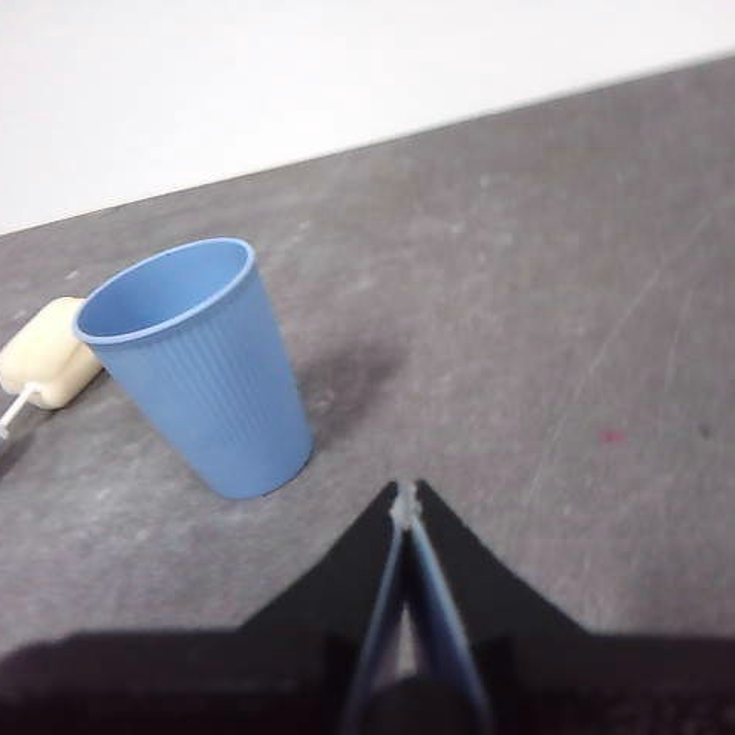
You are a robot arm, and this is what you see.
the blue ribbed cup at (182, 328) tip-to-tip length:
4.7 in
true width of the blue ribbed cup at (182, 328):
2.6 in
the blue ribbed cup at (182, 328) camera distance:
10.6 in
